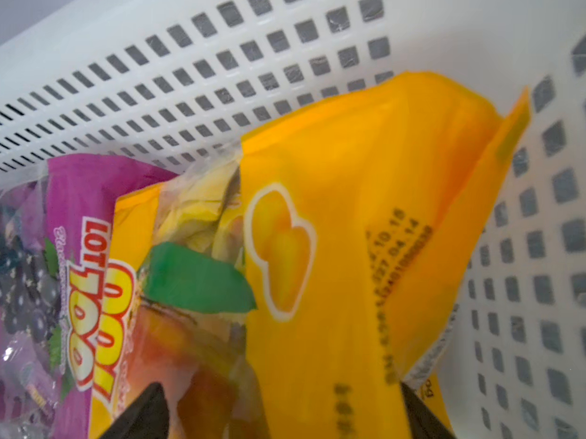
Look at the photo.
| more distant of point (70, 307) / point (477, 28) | Point (70, 307) |
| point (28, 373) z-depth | 144 millimeters |
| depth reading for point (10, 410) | 145 millimeters |
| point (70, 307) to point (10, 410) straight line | 62 millimeters |
